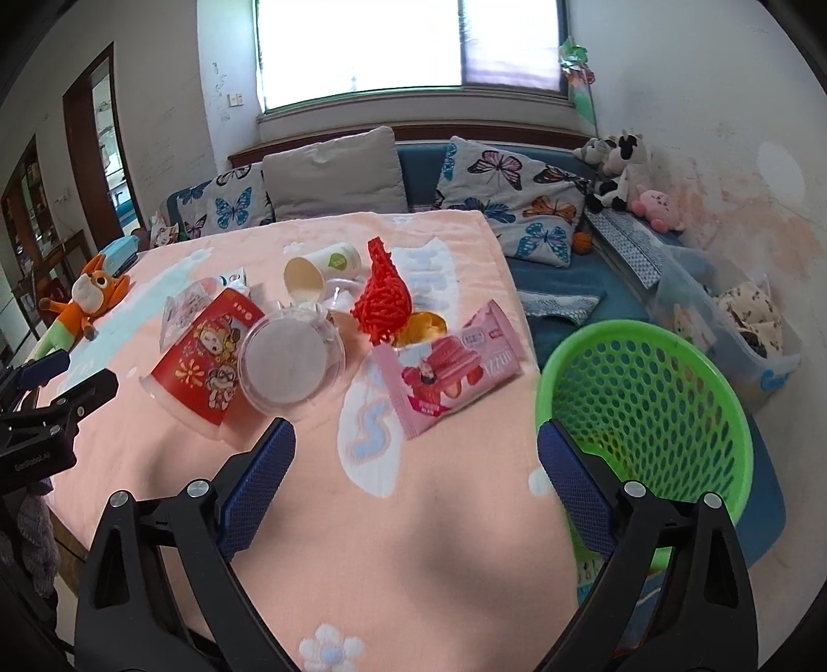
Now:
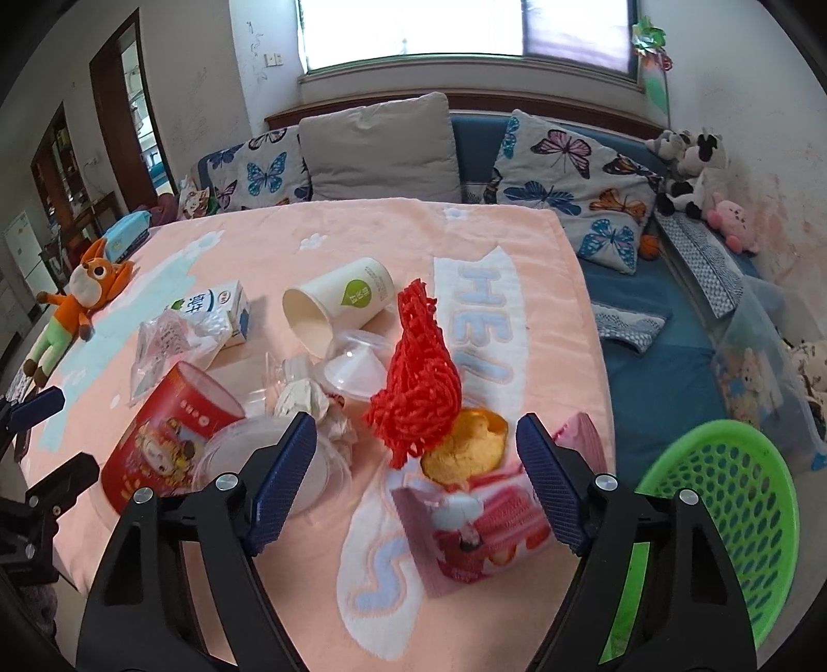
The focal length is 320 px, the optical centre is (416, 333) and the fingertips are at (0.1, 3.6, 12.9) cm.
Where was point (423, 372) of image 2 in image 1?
[386, 280]
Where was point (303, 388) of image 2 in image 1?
[309, 304]
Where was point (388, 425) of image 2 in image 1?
[367, 311]
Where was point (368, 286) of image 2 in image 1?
[344, 257]
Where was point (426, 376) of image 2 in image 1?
[388, 282]
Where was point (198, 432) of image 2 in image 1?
[243, 323]
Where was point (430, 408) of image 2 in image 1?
[391, 299]
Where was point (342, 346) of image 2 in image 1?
[330, 292]
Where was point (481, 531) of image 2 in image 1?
[434, 367]
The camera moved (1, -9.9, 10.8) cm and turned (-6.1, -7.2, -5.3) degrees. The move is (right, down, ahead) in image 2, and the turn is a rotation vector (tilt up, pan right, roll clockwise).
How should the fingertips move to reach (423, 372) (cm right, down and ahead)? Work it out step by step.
Match in image 1: (386, 280)
Lens distortion: small
Corrected for the turn = (386, 280) rotated by (6.1, 7.2, 5.3) degrees = (433, 244)
Parallax in y = 244 - 372 = -128 px
Pixels from centre = 244 - 333 = -89 px
Depth = (focal length × move down - pixels from centre × move ahead) / parallax = (320 × (-9.9) - (-89) × 10.8) / (-128) = (-3168 - (-961.2)) / (-128) = -2206.8 / (-128) = 17.2 cm
Right of the camera = (x - centre x) × depth / focal length = (423 - 416) × 17.2 / 320 = 0.4 cm
Down from the camera = (y - centre y) × depth / focal length = (372 - 333) × 17.2 / 320 = 2.1 cm
Offset = (right, down, depth) - fingertips = (0.4, 2.1, 17.2) - (0.1, 3.6, 12.9) = (0.3, -1.5, 4.3) cm
If I closed now, would that point be between the fingertips? no
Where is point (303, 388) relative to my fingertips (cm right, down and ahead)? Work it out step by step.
Match in image 1: (309, 304)
Lens distortion: small
Corrected for the turn = (309, 304) rotated by (6.1, 7.2, 5.3) degrees = (355, 263)
Parallax in y = 263 - 388 = -125 px
Pixels from centre = 263 - 333 = -70 px
Depth = (focal length × move down - pixels from centre × move ahead) / parallax = (320 × (-9.9) - (-70) × 10.8) / (-125) = (-3168 - (-756)) / (-125) = -2412 / (-125) = 19.3 cm
Right of the camera ≈ -7.2 cm
Down from the camera ≈ 3.5 cm
Offset = (right, down, depth) - fingertips = (-7.2, 3.5, 19.3) - (0.1, 3.6, 12.9) = (-7.3, -0.1, 6.4) cm
If I closed now, would that point be between the fingertips? no
